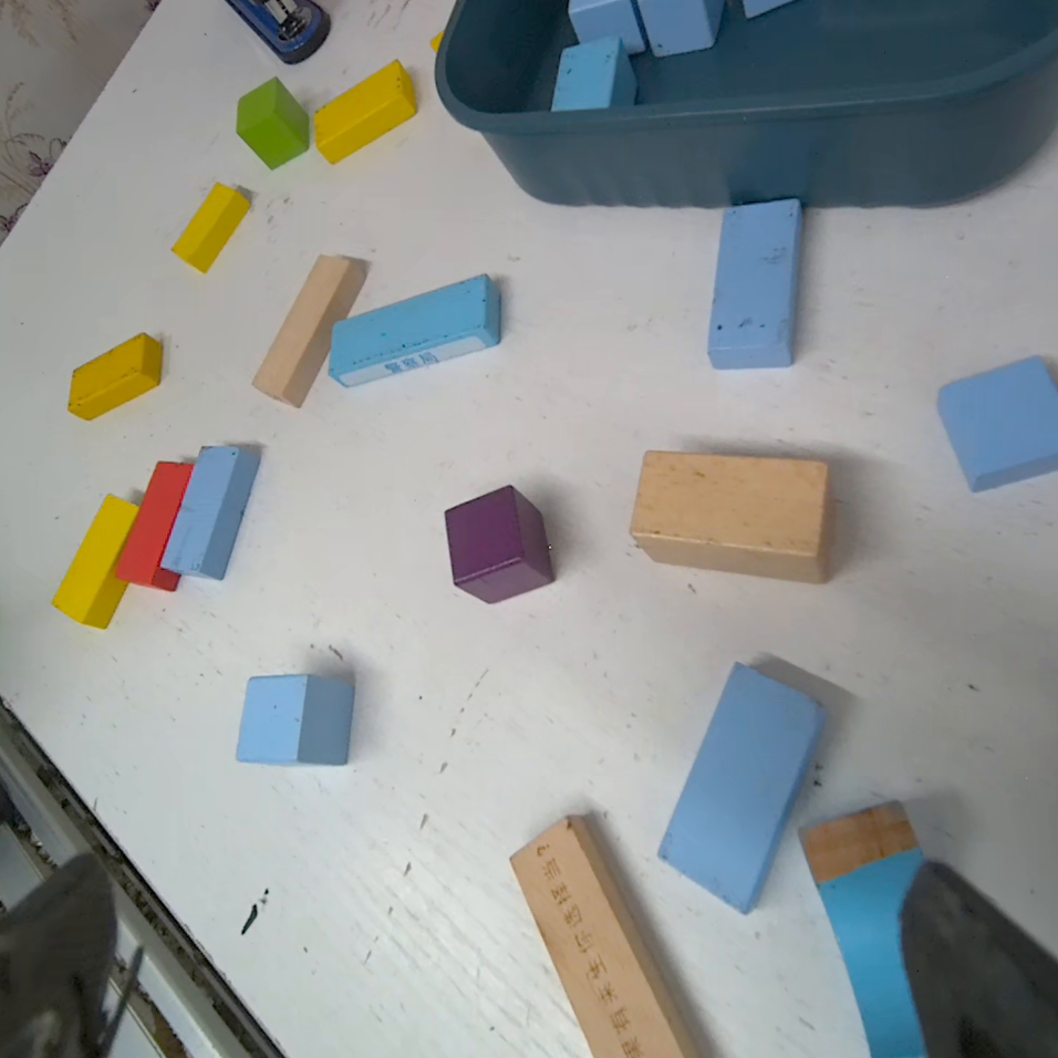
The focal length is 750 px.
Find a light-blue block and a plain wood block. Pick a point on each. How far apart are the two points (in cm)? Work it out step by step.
Light-blue block: at (724, 822), depth ≈ 22.1 cm
Plain wood block: at (643, 1048), depth ≈ 21.0 cm
Gap across the image ≈ 6.1 cm
Depth gap = 22.1 - 21.0 = 1.1 cm
Straight-line distance = sqrt(gap across the image^2 + depth gap^2) = sqrt(6.1^2 + 1.1^2) = 6.2 cm
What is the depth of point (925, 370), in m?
0.26
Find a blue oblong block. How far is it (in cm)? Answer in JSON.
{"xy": [444, 324], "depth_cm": 34.0}
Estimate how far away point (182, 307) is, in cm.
45.8
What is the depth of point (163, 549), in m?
0.37
